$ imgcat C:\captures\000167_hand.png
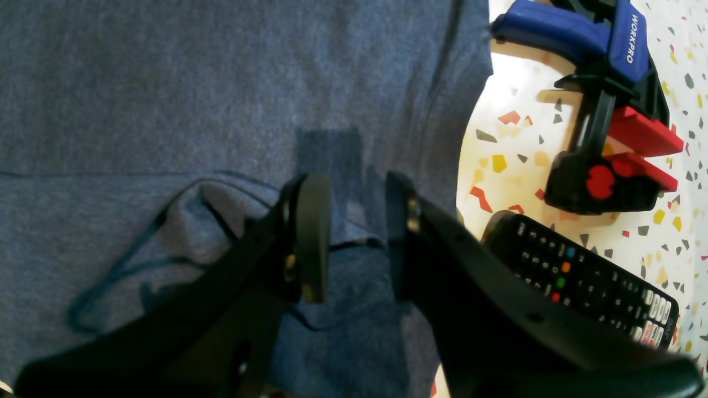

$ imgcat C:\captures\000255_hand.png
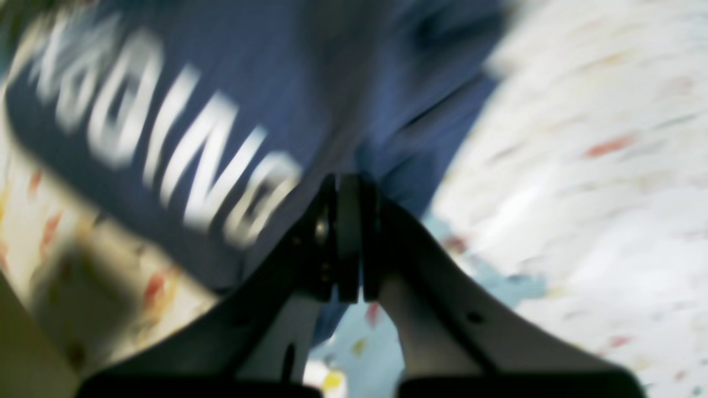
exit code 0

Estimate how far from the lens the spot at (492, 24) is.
The spot at (492, 24) sits about 20.2cm away.
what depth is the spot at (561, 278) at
Close to 18.4cm.
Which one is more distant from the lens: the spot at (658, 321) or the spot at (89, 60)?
It's the spot at (89, 60).
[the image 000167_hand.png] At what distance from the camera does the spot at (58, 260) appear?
The camera is 13.5cm from the spot at (58, 260).
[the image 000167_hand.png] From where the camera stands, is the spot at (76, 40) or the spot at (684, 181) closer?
That's the spot at (76, 40).
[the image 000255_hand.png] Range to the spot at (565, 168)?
Somewhere near 19.2cm.
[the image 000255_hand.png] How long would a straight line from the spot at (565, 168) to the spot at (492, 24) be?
That's roughly 10.7cm.
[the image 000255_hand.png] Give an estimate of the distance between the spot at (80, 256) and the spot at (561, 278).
Approximately 32.9cm.
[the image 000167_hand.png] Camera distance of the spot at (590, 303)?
It's roughly 19.4cm from the lens.
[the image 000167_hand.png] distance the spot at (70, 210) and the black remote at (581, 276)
Estimated: 28.4cm.
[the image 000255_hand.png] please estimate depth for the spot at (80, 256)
Looks like 22.0cm.
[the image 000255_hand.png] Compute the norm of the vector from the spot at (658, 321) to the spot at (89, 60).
I'd say 40.7cm.
